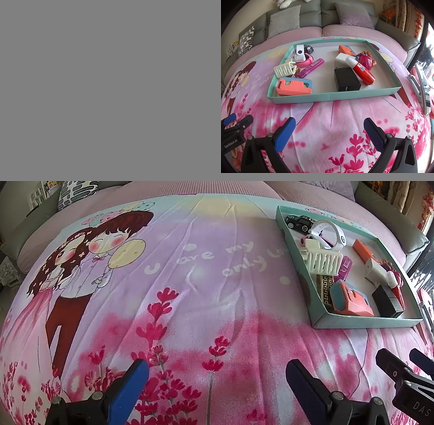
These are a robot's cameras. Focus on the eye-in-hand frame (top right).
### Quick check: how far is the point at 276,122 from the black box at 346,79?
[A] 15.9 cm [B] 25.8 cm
A

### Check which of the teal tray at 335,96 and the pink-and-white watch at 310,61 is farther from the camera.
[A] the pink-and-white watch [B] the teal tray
A

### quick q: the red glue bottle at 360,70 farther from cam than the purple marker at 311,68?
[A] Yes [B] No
B

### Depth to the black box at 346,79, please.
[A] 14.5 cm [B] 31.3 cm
A

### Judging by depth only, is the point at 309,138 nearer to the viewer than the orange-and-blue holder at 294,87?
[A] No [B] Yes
B

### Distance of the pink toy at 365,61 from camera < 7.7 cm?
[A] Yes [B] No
B

